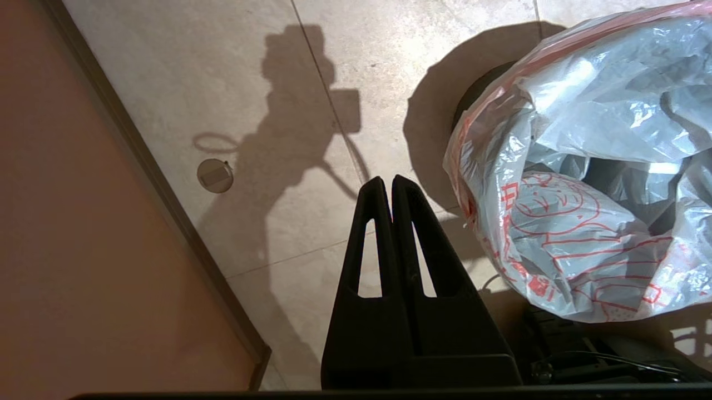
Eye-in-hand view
Could you tell me whether the floor drain would fit into a gap 77 millimetres wide?
Answer:
Yes
Can you estimate how far the floor drain at pixel (213, 168) is from the trash bag at pixel (584, 199)?
Answer:
Around 527 millimetres
